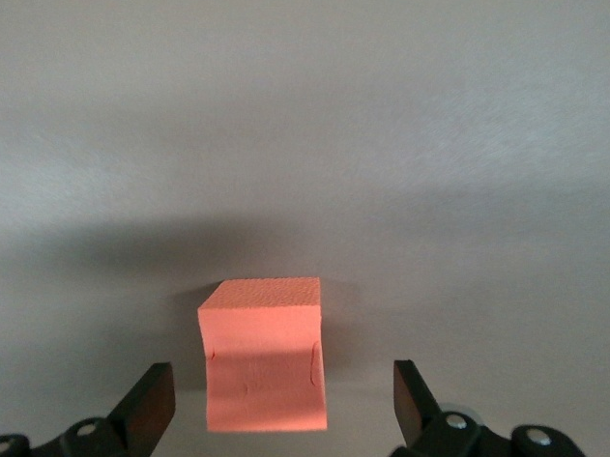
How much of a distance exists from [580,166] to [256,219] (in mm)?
196

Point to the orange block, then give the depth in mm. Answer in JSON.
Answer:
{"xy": [265, 369], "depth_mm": 182}

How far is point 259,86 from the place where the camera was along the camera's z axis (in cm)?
21.6

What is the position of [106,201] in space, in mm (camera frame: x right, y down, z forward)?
(-119, -16, 224)

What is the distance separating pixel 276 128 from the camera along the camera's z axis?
21.8 centimetres

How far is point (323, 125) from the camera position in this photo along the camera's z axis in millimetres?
219

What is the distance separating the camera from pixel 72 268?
0.229 meters

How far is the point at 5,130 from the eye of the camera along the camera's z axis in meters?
0.222

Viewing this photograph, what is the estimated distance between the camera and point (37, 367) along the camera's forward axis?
9.32 inches

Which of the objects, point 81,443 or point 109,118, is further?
point 109,118

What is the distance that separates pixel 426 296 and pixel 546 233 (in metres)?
0.082

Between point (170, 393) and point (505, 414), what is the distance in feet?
0.685

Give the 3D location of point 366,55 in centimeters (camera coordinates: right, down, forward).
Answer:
(3.6, -10.1, 21.7)

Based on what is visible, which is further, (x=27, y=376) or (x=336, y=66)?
(x=27, y=376)

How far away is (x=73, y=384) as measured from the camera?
23.7 centimetres

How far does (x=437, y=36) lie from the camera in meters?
0.216

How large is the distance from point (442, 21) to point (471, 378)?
218 mm
